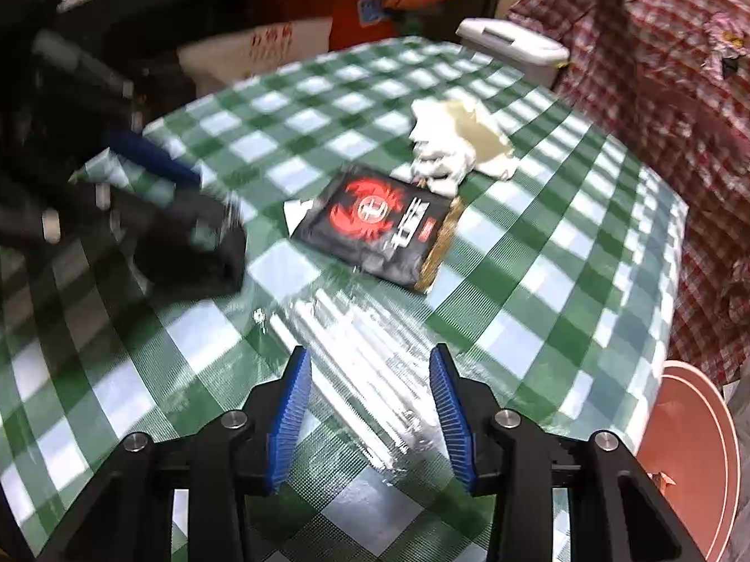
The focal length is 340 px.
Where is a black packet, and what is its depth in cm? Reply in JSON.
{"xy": [389, 227], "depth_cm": 20.1}
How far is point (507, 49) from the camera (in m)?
0.495
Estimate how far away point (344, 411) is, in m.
0.147
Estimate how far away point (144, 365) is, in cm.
14.6
